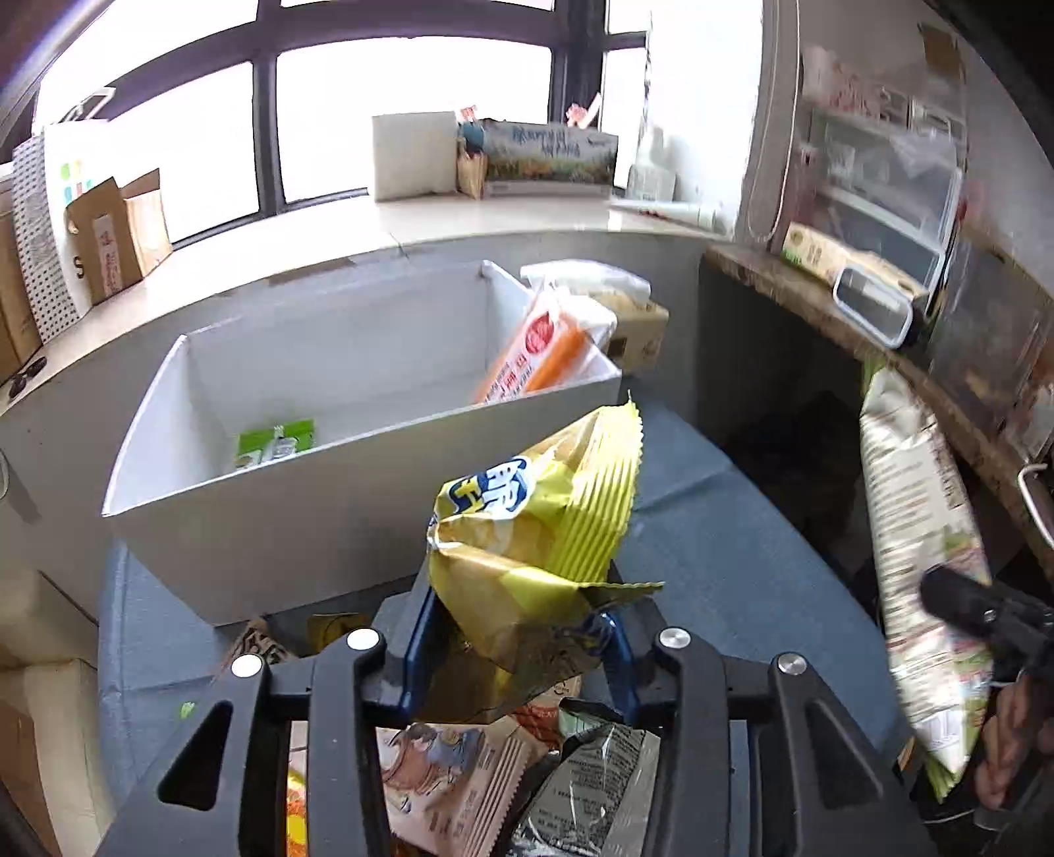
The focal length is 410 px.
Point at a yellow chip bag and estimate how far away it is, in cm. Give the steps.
Location: (525, 536)
Endpoints: (429, 576), (614, 554)
Span in the image = sqrt((614 - 429)**2 + (576 - 554)**2) = 186 px
Actual span ~ 4.1 cm
Distance = focal length * actual span / span in the image = 410 * 4.1 / 186 = 9.0 cm
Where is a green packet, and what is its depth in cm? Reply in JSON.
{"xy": [265, 444], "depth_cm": 30.3}
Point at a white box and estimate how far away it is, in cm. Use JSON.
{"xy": [386, 361], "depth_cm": 35.1}
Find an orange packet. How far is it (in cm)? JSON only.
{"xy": [551, 343], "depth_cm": 23.6}
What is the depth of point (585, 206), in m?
0.590
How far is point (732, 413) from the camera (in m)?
0.929
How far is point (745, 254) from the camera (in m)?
0.523
